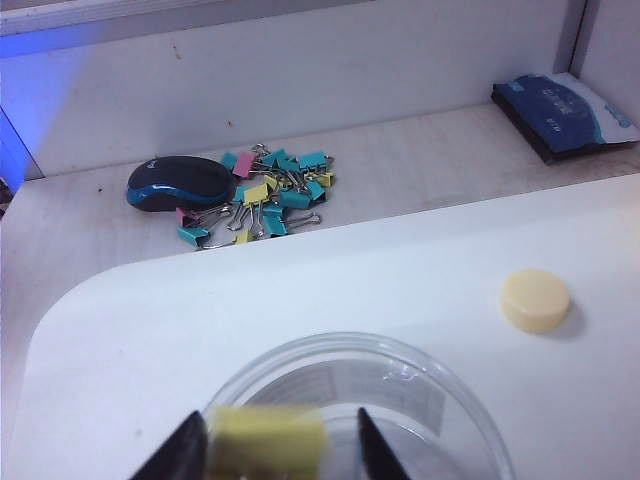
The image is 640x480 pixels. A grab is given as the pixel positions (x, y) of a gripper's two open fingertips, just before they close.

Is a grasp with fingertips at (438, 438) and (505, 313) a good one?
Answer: No

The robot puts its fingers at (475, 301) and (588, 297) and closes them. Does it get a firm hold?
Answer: Yes

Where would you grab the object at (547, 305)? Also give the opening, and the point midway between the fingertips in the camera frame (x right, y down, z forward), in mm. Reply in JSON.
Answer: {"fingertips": [[479, 286], [590, 321]], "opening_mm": 55, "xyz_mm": [108, 34, 240]}

